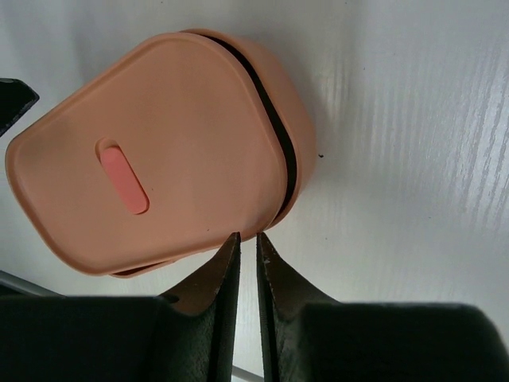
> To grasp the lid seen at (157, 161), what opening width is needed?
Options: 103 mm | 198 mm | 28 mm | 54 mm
103 mm
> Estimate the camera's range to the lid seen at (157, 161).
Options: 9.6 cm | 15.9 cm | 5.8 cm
15.9 cm
